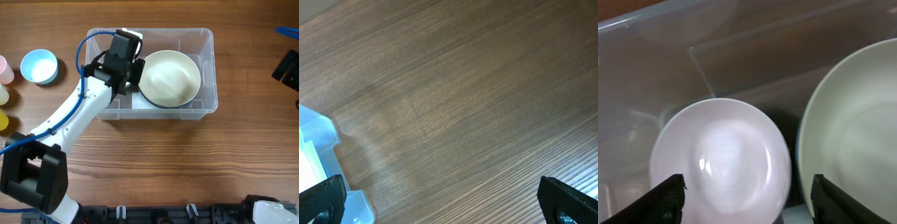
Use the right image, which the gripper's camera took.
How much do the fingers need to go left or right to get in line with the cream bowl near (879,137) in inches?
right: 4.6 inches
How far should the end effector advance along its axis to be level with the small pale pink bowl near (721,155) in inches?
3.8 inches
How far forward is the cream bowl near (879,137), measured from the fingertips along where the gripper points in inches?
3.2 inches
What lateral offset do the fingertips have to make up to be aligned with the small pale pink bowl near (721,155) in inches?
left: 1.1 inches
